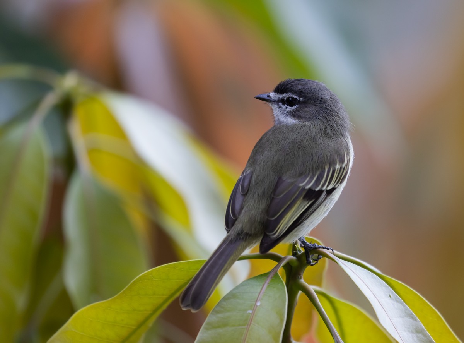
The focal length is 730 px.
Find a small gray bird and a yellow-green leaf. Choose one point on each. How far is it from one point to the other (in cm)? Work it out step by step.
Small gray bird: at (282, 180), depth ≈ 28.4 cm
Yellow-green leaf: at (129, 306), depth ≈ 24.7 cm
Offset across the image ≈ 6.9 cm
Depth offset = 28.4 - 24.7 = 3.7 cm
Straight-line distance = √(offset across the image² + depth offset²) = √(6.9² + 3.7²) = 7.8 cm
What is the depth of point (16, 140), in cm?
32.8
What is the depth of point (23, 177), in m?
0.319
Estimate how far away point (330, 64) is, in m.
0.458
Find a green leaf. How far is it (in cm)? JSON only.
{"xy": [177, 174], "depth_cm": 35.8}
